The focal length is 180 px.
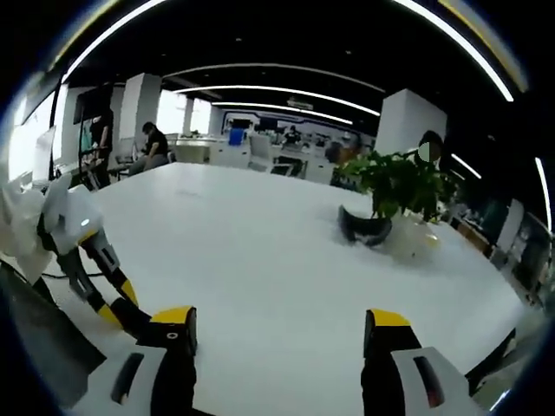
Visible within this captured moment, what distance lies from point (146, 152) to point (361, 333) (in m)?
3.021

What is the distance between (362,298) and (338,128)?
19.867 ft

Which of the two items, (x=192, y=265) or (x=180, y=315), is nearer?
(x=180, y=315)

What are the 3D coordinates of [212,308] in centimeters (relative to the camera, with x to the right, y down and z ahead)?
(-9.9, 13.1, 24.0)

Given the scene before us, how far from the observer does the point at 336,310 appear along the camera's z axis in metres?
0.273

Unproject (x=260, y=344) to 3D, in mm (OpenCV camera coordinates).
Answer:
(-24, 163, 203)

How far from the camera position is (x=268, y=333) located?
22.2cm

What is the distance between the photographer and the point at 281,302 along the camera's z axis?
27.8 centimetres

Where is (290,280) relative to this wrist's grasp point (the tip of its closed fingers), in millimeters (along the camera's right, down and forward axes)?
(10, 54, 201)

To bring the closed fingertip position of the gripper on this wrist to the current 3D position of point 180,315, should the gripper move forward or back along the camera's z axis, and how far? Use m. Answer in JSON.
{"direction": "back", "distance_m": 0.045}

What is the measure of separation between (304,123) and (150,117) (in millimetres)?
4552

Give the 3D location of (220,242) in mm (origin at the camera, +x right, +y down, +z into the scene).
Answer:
(-131, 46, 397)

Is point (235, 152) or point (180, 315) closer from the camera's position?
point (180, 315)

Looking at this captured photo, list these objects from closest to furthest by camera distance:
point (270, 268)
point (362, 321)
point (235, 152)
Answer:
1. point (362, 321)
2. point (270, 268)
3. point (235, 152)

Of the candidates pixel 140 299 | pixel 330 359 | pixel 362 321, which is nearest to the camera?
pixel 330 359

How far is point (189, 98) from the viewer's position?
15.058 feet

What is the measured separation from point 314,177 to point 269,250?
96.65 inches

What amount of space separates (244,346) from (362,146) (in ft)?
20.577

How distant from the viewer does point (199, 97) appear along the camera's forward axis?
15.884ft

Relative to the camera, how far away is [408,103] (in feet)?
5.819

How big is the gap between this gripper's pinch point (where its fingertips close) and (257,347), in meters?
0.135

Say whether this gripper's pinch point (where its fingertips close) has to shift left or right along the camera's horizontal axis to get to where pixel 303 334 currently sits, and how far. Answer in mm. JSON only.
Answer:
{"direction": "right", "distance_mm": 25}

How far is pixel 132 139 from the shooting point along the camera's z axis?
1983 millimetres

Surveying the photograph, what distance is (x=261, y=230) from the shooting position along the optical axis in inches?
18.72

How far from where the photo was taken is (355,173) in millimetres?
564
